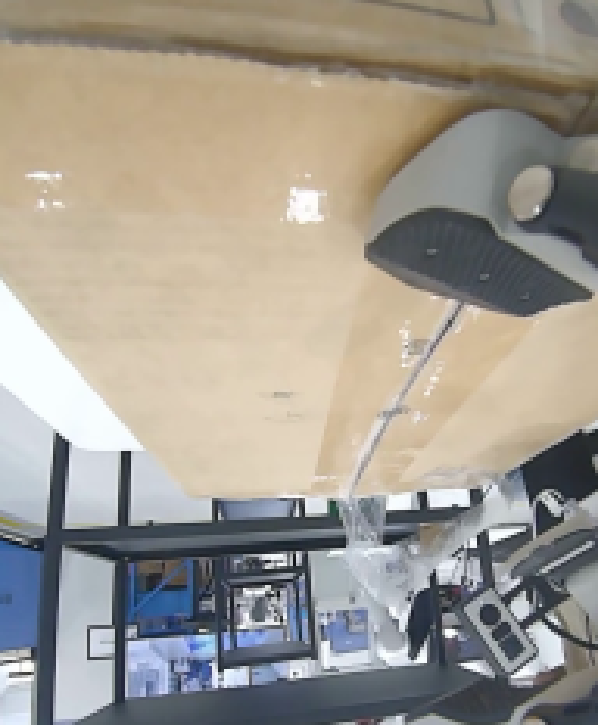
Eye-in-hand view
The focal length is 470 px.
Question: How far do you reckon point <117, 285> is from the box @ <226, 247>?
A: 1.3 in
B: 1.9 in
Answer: A

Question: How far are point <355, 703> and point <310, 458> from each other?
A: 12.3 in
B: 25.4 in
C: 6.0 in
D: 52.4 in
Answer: B

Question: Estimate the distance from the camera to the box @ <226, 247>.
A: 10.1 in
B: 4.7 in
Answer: B

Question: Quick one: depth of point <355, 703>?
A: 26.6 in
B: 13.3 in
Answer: A

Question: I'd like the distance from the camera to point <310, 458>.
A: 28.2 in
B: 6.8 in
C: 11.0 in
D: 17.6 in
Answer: C

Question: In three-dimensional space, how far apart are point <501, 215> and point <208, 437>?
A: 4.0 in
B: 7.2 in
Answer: B

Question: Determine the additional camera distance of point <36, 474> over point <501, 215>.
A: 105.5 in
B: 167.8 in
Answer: A

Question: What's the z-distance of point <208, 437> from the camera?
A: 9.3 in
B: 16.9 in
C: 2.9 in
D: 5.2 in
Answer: A

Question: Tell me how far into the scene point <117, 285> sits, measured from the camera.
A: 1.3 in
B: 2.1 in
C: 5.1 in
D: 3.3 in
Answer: C

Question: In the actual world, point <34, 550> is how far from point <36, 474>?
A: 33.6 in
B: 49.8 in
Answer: B

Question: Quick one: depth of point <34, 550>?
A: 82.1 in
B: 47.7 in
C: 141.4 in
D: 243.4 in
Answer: C

